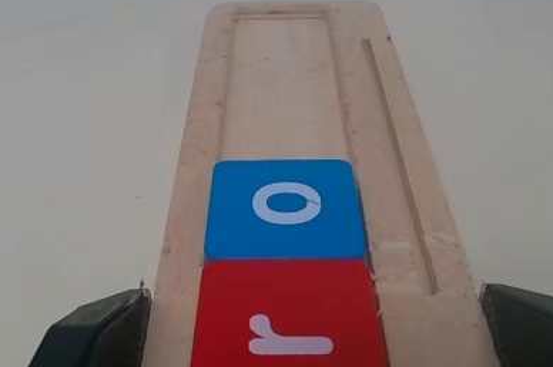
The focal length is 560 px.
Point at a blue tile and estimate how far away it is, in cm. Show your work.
Pixel: (274, 209)
Opposite edges: (209, 210), (359, 208)
Size in pixels = √((359 - 209)² + (210 - 208)²) = 150 px
True size ≈ 3.1 cm
Distance = focal length × true size / size in pixels = 560 × 3.1 / 150 = 11.6 cm
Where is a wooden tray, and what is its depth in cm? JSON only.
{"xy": [295, 78], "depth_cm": 16.4}
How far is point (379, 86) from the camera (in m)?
0.16
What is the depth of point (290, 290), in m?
0.10
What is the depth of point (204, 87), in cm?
16.0
